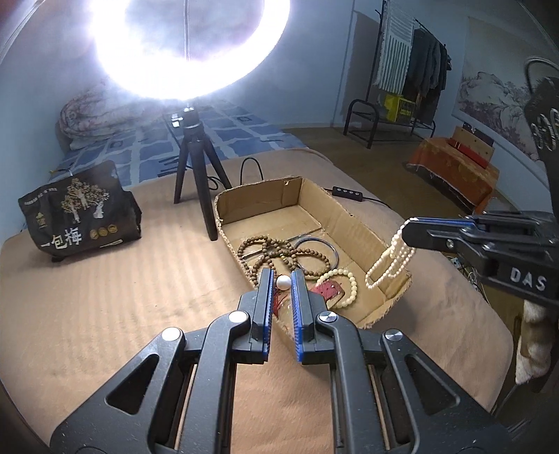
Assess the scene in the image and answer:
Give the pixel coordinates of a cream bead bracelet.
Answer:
(353, 284)

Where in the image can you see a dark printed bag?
[80,206]

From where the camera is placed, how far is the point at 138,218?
1.082 ft

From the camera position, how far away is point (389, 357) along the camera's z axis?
5.5 centimetres

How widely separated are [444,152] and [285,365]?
165.4 centimetres

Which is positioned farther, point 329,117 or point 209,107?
point 329,117

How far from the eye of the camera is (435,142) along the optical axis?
1265 mm

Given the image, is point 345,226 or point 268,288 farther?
point 345,226

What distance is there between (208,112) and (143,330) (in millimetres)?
1088

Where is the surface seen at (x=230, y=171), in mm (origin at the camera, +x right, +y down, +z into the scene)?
(-118, -115, 496)

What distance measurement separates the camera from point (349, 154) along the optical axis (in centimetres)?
153.5

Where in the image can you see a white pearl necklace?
(388, 265)

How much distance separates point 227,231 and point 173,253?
9.6 cm

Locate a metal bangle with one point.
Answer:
[320,248]

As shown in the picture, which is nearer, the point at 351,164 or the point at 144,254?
the point at 144,254

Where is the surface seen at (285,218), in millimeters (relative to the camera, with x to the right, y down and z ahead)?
(9, -2, 376)

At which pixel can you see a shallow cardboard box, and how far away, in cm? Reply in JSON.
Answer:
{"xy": [353, 224], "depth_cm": 31.0}

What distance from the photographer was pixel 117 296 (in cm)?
22.6

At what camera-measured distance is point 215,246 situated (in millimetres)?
324

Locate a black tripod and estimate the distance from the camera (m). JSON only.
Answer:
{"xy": [199, 175], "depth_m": 0.302}

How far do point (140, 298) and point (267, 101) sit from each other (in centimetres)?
172.8

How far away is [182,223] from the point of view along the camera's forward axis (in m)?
0.352

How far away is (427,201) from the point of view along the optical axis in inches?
45.71
